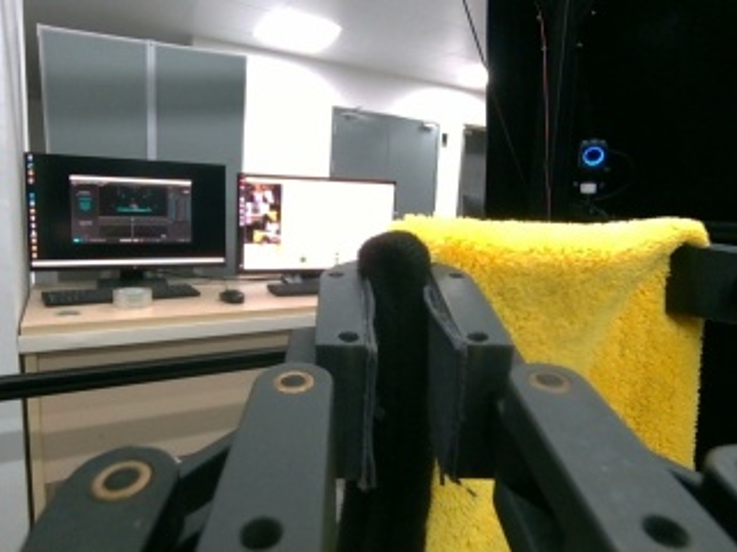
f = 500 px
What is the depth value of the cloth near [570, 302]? 15 cm.
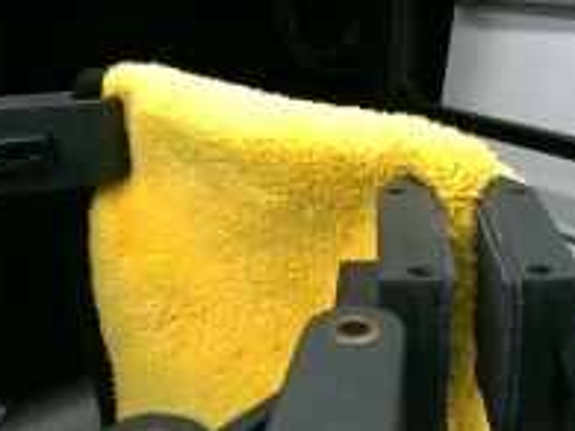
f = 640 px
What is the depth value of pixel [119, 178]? 19 cm.
